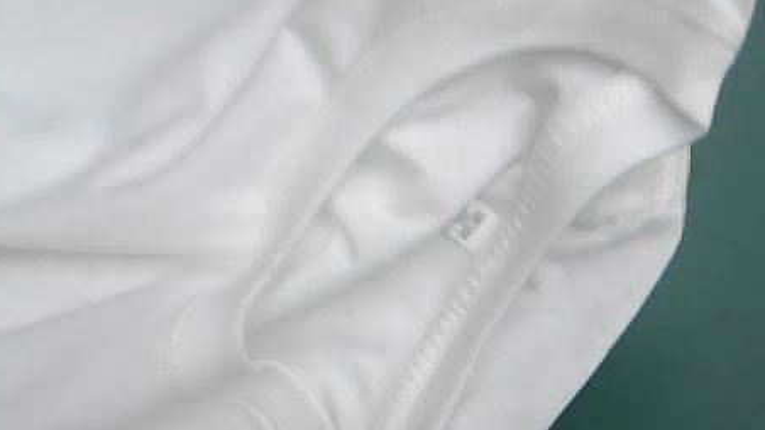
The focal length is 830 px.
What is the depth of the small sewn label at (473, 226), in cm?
25.3
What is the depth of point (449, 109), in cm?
25.7
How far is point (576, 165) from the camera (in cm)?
25.5
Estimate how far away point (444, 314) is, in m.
0.27
